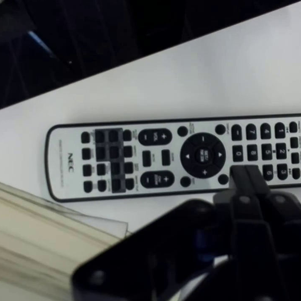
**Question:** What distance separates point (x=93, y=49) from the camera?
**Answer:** 0.949 m

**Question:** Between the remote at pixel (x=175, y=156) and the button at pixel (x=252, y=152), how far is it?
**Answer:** 0.052 m

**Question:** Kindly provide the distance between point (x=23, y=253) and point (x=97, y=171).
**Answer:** 0.070 m

